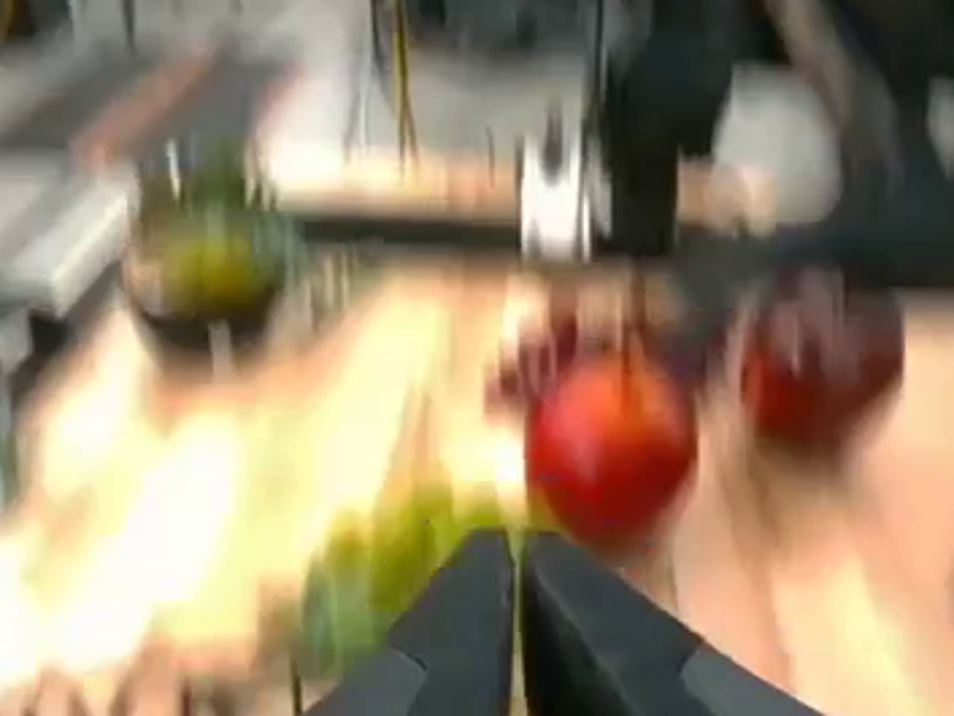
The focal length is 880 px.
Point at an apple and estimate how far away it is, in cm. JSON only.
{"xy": [612, 430], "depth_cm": 37.6}
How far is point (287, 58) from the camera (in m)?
3.684
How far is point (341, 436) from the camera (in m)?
0.480
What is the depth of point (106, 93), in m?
3.357
